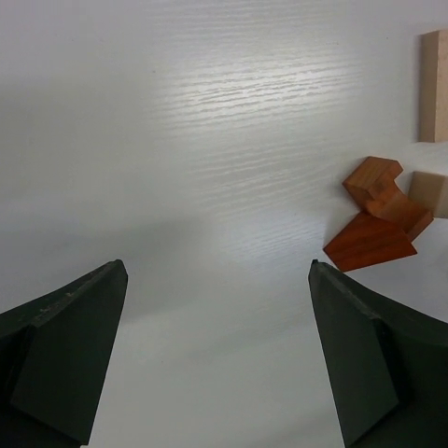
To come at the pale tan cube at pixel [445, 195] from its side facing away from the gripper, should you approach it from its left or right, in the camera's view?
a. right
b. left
a
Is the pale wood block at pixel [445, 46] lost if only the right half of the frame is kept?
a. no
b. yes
a
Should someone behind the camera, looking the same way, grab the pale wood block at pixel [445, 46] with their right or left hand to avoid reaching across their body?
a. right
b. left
a
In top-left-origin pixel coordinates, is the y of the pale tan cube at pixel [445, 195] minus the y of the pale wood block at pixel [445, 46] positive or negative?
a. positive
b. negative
a
